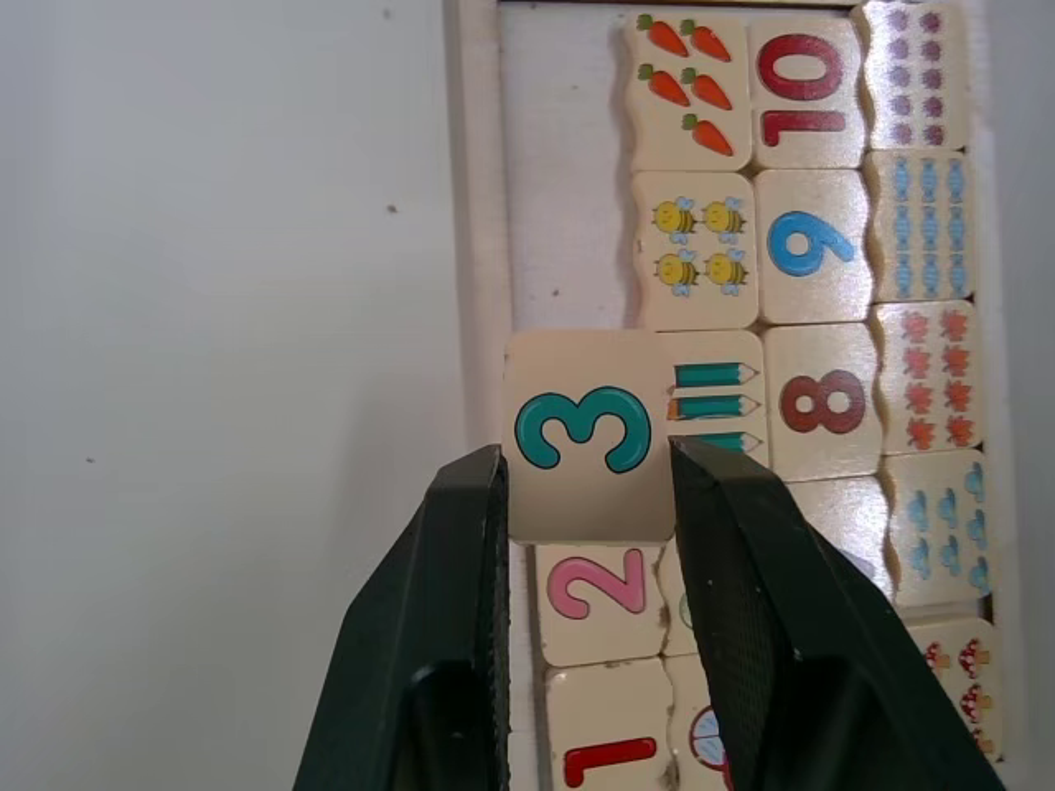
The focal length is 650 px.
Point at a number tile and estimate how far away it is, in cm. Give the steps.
Location: (815, 267)
Edge pixels: (811, 170), (817, 322)
Apparent span = √((817 - 811)² + (322 - 170)²) = 152 px
Real span ≈ 3.5 cm
Depth = focal length · real span / apparent span = 650 · 3.5 / 152 = 15.0 cm
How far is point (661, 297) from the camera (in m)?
0.143
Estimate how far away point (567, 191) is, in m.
0.143
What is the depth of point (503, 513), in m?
0.090
